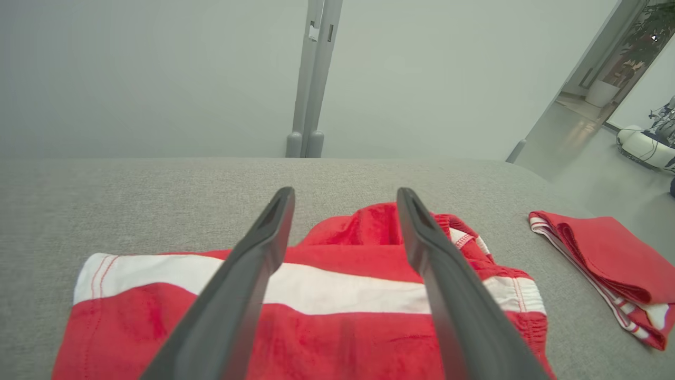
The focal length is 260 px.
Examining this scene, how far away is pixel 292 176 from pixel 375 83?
1.428 feet

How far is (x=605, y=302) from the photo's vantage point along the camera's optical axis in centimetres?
25.5

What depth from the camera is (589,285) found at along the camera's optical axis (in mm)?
271

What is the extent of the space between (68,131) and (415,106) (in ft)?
2.599

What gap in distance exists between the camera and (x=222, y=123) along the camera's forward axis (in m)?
0.569

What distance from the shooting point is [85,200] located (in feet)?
0.699

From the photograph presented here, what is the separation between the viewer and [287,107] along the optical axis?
599mm

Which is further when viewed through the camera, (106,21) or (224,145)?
(224,145)

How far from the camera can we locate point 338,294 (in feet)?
0.538

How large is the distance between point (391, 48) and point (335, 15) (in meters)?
0.157

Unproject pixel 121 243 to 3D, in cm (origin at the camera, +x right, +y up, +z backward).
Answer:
(-16.5, -4.8, -18.8)

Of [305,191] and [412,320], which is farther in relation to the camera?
[305,191]

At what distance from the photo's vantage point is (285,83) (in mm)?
564

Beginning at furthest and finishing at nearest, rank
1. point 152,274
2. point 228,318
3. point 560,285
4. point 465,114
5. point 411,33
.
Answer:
point 465,114 > point 411,33 > point 560,285 > point 152,274 > point 228,318

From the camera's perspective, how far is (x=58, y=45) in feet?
1.257

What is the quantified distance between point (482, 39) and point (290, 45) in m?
0.512

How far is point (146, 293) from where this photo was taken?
0.468ft

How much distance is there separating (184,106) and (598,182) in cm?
262.2

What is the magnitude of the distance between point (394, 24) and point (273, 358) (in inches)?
25.21

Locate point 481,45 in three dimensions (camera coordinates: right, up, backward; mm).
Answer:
(386, 364, -675)

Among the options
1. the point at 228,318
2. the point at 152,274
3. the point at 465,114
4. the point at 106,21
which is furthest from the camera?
the point at 465,114

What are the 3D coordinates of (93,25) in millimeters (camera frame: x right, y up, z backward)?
(-397, 252, -388)

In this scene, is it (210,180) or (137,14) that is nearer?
(210,180)
